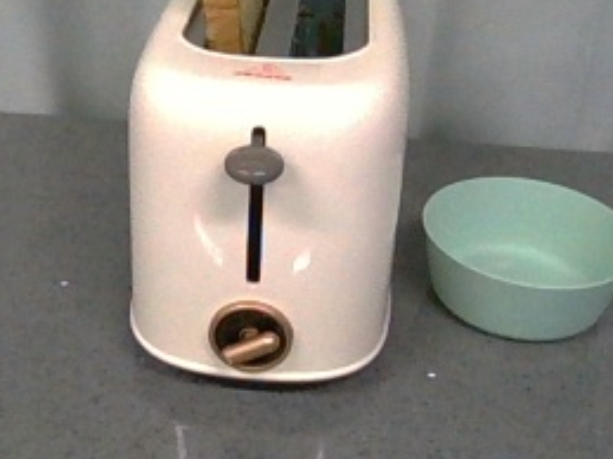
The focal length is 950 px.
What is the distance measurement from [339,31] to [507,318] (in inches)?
7.01

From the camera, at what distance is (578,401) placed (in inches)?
19.31

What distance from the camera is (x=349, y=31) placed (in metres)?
0.473

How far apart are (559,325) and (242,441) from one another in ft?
0.621

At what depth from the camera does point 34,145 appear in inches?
28.14

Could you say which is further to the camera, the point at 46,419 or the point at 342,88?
the point at 46,419

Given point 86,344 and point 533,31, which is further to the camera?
point 533,31

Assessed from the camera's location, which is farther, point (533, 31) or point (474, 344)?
point (533, 31)

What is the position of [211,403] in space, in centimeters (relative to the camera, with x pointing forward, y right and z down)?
(46.7, -4.7, 8.7)

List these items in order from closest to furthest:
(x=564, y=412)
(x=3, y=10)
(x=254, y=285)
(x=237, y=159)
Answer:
(x=237, y=159), (x=254, y=285), (x=564, y=412), (x=3, y=10)

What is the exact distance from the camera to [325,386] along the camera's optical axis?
0.485m

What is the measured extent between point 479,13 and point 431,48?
0.044 meters

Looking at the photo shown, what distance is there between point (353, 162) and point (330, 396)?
136 millimetres

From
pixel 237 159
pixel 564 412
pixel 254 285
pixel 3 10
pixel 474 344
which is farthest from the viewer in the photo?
pixel 3 10

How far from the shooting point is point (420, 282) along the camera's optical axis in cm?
57.5

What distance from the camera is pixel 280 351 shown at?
1.448 feet

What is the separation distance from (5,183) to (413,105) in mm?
318

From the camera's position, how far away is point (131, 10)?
0.710 m

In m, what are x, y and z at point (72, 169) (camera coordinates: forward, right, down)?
(0.682, -0.171, -0.044)

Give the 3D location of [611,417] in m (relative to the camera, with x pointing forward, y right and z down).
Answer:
(0.481, 0.152, 0.094)

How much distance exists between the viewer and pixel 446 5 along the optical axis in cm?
70.8

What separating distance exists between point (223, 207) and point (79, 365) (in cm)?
13.7

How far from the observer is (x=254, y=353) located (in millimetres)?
440
